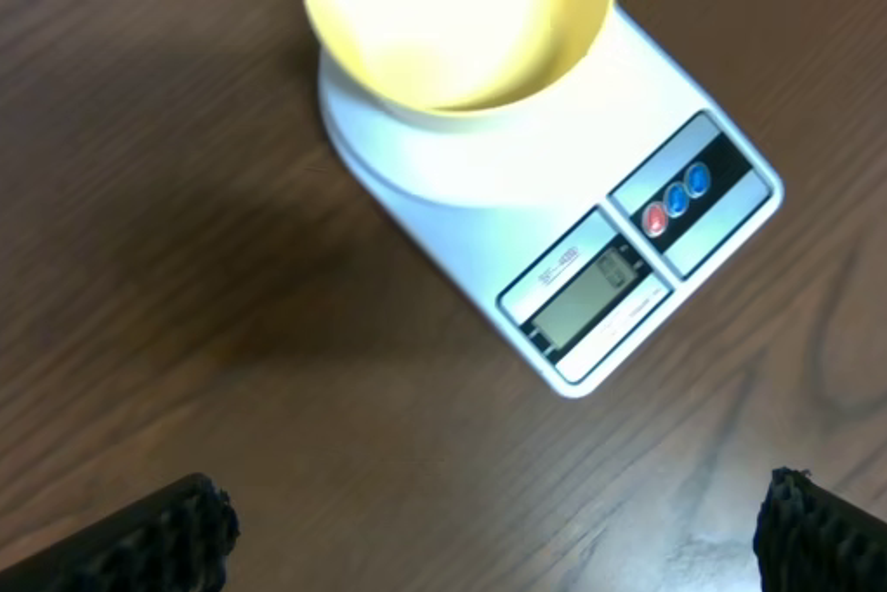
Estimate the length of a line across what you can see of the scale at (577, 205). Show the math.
Real span ≈ 15.3 cm
Opposite edges: (425, 252), (651, 42)
Apparent span = √((651 - 425)² + (252 - 42)²) = 309 px
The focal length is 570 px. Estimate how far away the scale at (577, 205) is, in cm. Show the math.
Distance = focal length · real span / apparent span = 570 · 15.3 / 309 = 28.2 cm
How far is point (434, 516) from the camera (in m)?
0.27
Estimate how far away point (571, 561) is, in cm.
26.4
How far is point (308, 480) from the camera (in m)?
0.27
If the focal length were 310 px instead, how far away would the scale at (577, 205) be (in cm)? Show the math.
Distance = focal length · real span / apparent span = 310 · 15.3 / 309 = 15.3 cm
